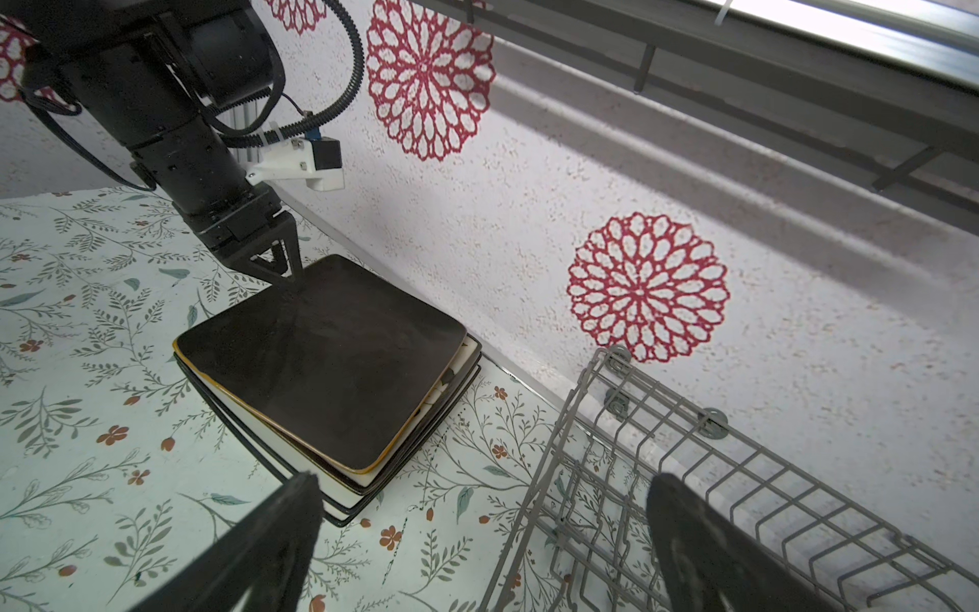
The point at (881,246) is 29.5 centimetres above the work surface.
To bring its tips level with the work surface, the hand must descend 23.3 centimetres.
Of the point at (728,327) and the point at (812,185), the point at (812,185) is higher.
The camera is 32.4 centimetres above the work surface.
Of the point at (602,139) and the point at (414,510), the point at (414,510) is lower.
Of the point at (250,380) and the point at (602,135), the point at (250,380) is lower.
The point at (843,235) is 29.1 centimetres above the work surface.
